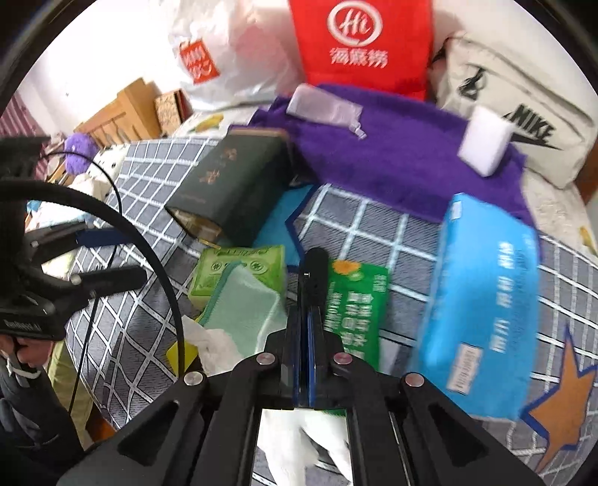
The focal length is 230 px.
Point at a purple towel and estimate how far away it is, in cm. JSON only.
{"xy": [392, 149], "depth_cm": 25.3}
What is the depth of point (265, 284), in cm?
16.0
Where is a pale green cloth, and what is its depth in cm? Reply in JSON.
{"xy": [243, 303], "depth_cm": 14.8}
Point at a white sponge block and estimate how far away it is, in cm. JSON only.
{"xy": [486, 142], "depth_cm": 18.4}
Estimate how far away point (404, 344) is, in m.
0.15
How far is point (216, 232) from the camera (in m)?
0.18
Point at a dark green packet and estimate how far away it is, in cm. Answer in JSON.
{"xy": [355, 299], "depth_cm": 16.5}
